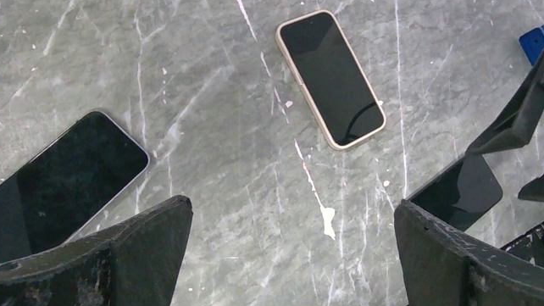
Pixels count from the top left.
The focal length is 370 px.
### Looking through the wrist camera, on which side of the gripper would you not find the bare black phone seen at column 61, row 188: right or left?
right

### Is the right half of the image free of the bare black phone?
yes

